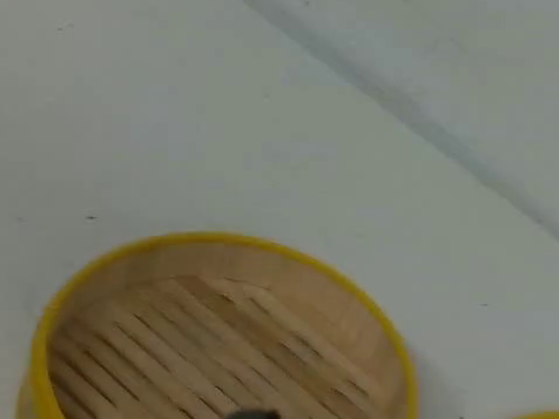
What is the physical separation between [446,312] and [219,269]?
18.9 cm

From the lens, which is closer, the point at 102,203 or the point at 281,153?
the point at 102,203

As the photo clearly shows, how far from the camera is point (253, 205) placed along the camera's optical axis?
849 mm

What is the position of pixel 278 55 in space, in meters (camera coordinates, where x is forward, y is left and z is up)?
(1.036, 0.000, 0.148)

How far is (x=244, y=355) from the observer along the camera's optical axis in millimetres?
689

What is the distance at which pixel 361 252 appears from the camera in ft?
2.744

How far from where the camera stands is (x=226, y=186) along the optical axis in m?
0.862

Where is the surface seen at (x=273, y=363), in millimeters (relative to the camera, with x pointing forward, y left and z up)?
(689, 4, -99)

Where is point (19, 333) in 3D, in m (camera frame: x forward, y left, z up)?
(0.698, 0.160, -0.078)

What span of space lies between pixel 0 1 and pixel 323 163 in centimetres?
32.1

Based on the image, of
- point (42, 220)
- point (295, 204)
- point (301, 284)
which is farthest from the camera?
point (295, 204)

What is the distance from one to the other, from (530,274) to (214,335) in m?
0.302

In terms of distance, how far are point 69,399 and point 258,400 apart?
11.0 centimetres

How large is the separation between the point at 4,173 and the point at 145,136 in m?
0.121

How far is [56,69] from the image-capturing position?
0.928 metres

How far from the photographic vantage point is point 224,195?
0.852 meters

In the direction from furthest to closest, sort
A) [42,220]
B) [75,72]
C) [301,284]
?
[75,72]
[42,220]
[301,284]

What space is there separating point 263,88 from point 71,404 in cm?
43.1

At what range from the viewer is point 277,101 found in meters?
0.973

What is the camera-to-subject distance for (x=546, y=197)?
0.931 metres

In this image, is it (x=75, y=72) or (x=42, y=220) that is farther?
(x=75, y=72)

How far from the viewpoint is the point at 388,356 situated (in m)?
0.682

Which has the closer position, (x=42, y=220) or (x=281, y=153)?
(x=42, y=220)
